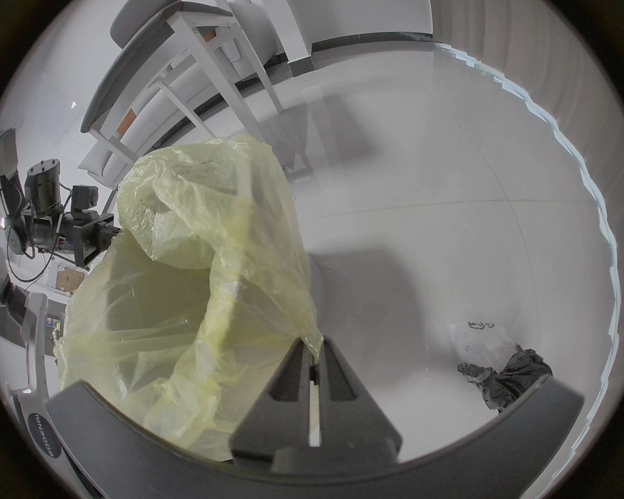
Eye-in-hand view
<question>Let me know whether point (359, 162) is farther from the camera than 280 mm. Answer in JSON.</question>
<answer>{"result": true}</answer>
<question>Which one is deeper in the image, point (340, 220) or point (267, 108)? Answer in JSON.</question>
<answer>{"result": "point (267, 108)"}</answer>
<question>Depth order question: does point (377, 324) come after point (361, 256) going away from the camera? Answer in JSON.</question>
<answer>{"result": false}</answer>
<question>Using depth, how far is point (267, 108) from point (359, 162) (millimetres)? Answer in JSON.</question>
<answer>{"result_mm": 618}</answer>
